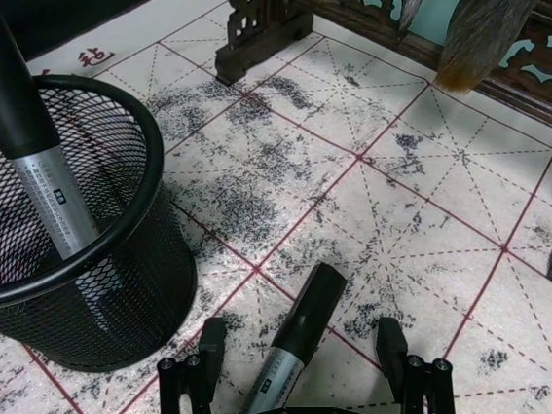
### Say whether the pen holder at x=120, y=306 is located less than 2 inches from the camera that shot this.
nope

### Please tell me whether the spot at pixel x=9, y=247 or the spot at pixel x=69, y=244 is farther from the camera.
the spot at pixel x=9, y=247

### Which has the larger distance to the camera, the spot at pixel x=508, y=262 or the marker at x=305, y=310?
the spot at pixel x=508, y=262

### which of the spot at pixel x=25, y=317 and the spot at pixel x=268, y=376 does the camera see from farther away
the spot at pixel x=268, y=376

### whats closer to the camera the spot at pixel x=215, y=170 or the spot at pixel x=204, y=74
the spot at pixel x=215, y=170

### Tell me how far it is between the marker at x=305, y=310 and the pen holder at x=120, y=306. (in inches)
3.2 inches

